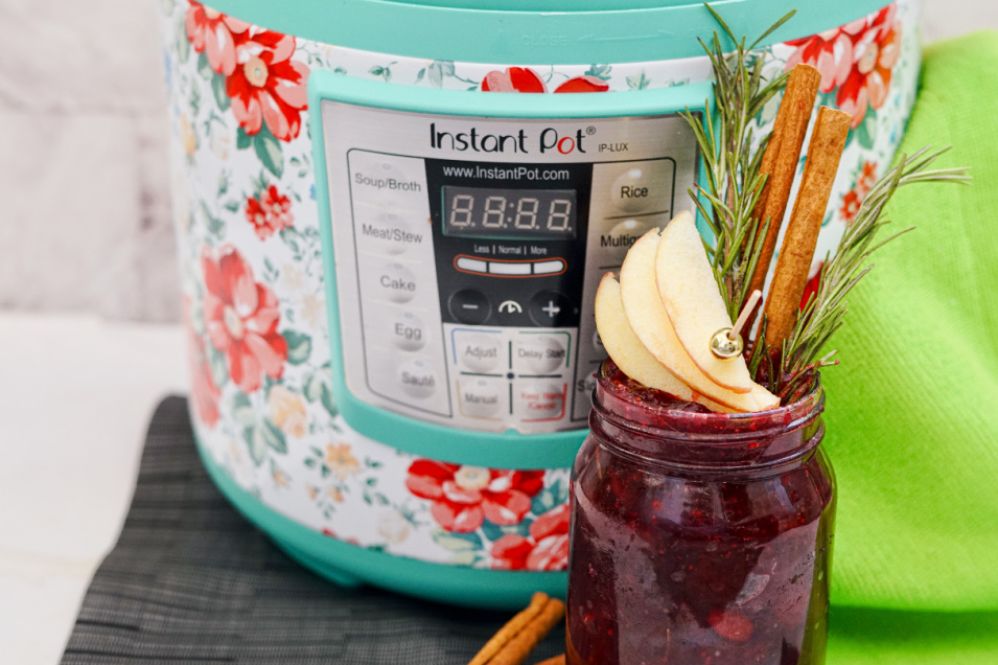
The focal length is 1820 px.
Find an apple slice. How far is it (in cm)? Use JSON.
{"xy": [665, 334], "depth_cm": 54.1}
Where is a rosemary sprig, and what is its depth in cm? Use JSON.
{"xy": [852, 268], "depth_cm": 57.1}
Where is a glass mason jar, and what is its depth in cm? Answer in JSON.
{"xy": [697, 602], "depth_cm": 55.4}
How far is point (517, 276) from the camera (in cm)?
59.2
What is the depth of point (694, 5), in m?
0.559
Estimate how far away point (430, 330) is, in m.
0.608
